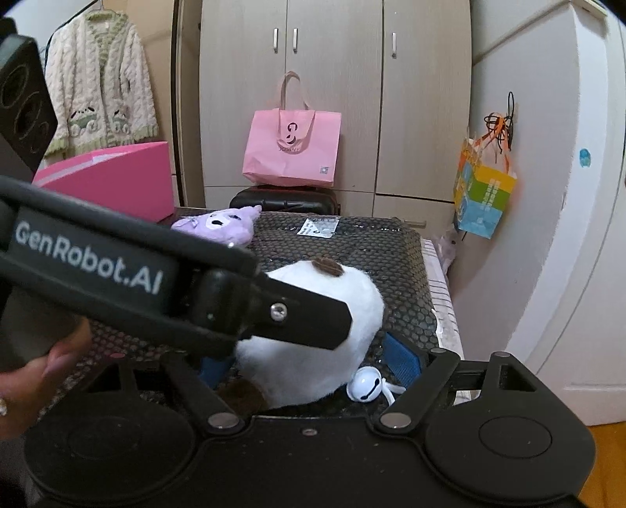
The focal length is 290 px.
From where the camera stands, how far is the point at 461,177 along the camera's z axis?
30.13 inches

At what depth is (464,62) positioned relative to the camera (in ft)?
2.49

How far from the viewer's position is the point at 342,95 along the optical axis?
905mm

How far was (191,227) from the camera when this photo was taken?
0.947 feet

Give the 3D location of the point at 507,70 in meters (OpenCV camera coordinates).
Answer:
(0.592, -0.600, 0.556)

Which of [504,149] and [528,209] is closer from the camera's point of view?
[528,209]

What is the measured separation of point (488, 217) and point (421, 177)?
1.415ft

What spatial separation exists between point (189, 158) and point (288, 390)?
138.2 cm

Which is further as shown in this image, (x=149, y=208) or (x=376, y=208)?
(x=376, y=208)

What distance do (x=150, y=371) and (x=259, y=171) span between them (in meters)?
0.94

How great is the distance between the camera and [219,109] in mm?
970

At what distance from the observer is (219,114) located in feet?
3.22

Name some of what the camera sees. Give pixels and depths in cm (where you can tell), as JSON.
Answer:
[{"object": "pink bag", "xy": [291, 156], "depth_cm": 91.3}, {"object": "black suitcase", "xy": [282, 202], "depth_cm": 91.6}, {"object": "small white bell", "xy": [366, 386]}, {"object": "pink box", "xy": [117, 176], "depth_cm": 27.8}]

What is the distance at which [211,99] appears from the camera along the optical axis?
0.95 metres

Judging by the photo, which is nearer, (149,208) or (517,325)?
(149,208)

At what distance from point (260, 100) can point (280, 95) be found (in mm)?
78

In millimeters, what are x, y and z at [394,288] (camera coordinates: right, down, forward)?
(75, 15, 249)

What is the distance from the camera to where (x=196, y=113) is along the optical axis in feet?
3.89
